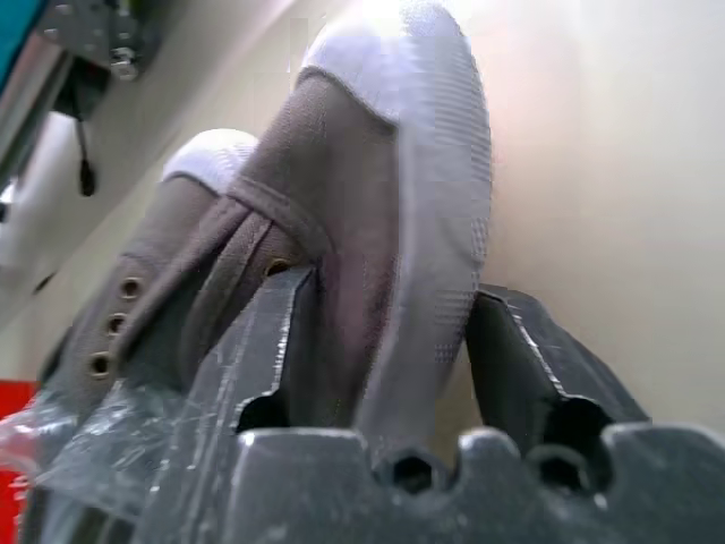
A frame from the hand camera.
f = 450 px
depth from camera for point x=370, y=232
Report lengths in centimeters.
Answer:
Approx. 9.2 centimetres.
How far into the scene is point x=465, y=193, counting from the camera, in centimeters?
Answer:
Approx. 8.5 centimetres.
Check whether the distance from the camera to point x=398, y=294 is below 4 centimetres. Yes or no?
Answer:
No.
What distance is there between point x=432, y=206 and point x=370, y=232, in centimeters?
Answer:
Approx. 1.4 centimetres.
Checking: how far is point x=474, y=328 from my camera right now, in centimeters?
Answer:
Approx. 9.4 centimetres.
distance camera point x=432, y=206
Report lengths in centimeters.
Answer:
Approx. 8.4 centimetres.
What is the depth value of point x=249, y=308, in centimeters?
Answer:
Approx. 8.5 centimetres.
